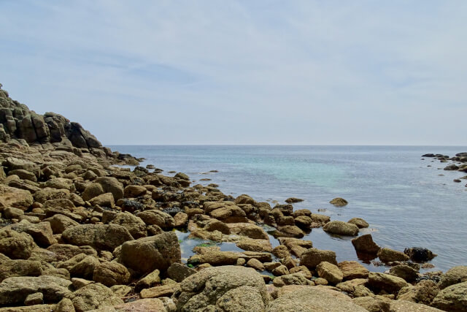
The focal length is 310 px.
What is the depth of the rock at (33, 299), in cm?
585.9
